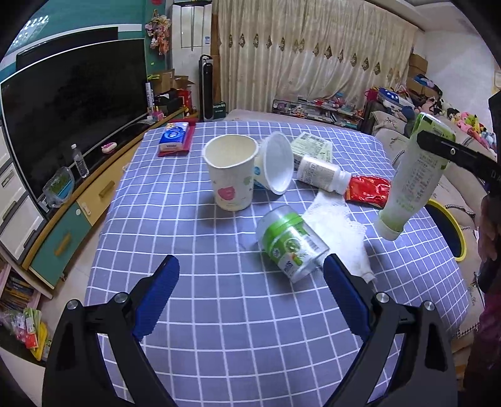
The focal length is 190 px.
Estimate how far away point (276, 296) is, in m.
0.178
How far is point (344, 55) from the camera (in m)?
1.774
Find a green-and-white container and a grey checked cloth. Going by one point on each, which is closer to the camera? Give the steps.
Green-and-white container: at (287, 239), depth ≈ 17.7 cm
Grey checked cloth: at (240, 337), depth ≈ 14.8 cm
Depths: 14.8 < 17.7
Closer to the camera: grey checked cloth
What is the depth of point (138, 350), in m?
0.042
